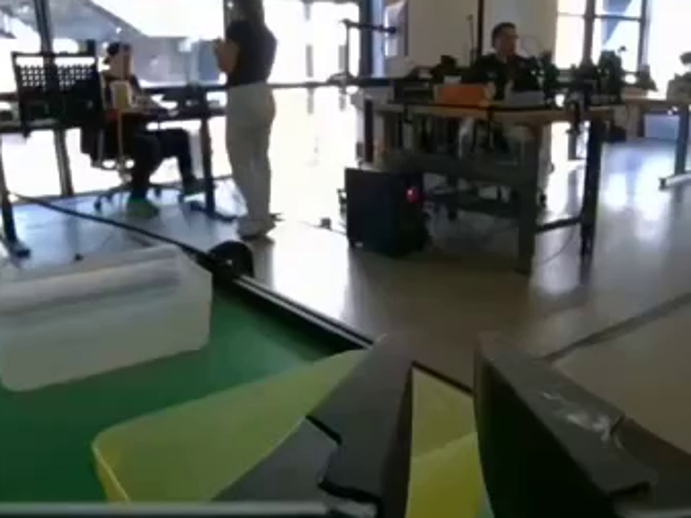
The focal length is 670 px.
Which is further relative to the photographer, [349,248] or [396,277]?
[349,248]

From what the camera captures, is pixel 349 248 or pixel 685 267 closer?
pixel 685 267

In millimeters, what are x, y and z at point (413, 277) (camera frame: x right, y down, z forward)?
(341, 91, 3335)

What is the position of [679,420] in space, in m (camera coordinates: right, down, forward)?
(0.999, 0.485, 1.932)

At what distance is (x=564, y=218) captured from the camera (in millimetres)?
3679

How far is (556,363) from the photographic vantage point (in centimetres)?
232.7

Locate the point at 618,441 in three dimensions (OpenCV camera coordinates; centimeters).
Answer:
(2.9, 1.9, 6.8)

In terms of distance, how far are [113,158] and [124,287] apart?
3664mm

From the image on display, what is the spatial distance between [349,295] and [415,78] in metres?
1.545

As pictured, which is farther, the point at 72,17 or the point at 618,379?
the point at 72,17

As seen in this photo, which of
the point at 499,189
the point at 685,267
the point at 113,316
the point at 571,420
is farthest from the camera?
the point at 499,189

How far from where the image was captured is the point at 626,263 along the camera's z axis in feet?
11.219

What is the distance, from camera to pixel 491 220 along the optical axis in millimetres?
3914

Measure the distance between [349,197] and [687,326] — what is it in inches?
76.80

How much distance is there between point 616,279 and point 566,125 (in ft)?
3.133

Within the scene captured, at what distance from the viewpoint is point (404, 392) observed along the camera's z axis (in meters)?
0.084

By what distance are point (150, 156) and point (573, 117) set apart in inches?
98.97

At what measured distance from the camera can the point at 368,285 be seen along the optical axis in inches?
127.05

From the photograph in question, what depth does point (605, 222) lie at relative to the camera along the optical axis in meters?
4.082

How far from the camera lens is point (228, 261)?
83.3 centimetres

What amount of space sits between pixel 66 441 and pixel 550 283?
2.923m

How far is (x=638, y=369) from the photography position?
2.266 meters

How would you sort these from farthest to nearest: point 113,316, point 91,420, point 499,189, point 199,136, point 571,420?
point 199,136 > point 499,189 > point 113,316 > point 91,420 > point 571,420
